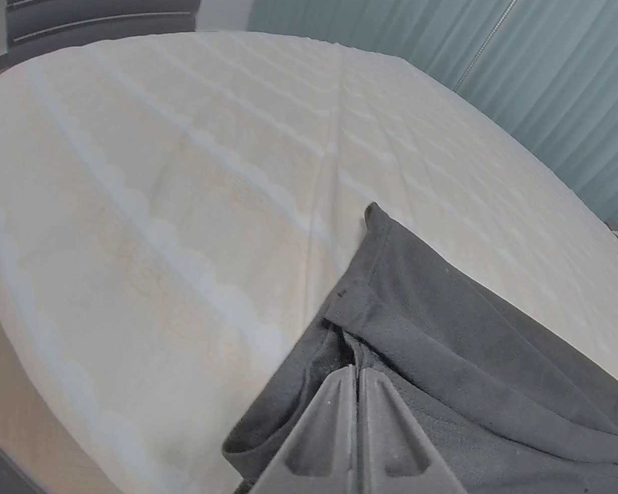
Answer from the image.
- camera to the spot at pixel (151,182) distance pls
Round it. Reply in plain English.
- The spot at pixel (151,182) is at a depth of 15 cm.
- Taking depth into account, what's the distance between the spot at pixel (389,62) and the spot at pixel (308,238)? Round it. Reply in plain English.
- A straight line from the spot at pixel (389,62) to the spot at pixel (308,238) would be 96 cm long.
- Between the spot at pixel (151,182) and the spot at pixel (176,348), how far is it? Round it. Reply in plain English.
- The spot at pixel (176,348) and the spot at pixel (151,182) are 10 cm apart.
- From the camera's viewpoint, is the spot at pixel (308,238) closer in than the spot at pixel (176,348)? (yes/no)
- no
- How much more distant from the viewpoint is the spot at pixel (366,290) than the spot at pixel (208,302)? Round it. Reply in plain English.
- The spot at pixel (366,290) sits deeper in the scene than the spot at pixel (208,302), by 2 cm.
